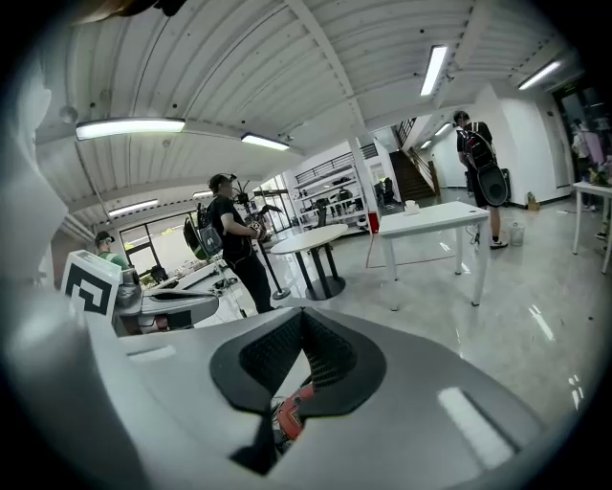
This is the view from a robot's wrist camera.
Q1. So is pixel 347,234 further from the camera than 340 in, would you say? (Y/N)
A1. N

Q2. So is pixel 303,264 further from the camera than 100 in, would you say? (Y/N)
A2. N

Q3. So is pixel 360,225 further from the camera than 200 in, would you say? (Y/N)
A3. N

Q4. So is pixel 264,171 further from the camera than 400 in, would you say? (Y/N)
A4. N

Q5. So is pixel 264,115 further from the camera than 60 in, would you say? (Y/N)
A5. Y

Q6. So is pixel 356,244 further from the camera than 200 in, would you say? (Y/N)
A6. N

